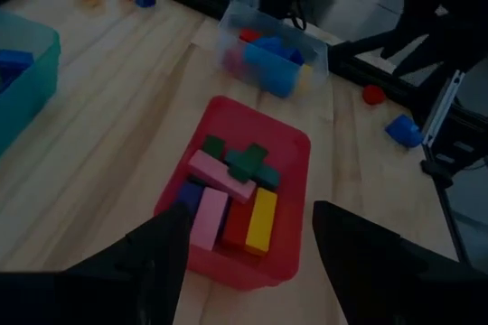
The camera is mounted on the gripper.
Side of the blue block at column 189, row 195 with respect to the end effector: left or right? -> Left
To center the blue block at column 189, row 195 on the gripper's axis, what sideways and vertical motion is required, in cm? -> Left 5 cm, down 8 cm
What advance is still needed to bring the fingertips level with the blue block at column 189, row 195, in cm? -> 17 cm
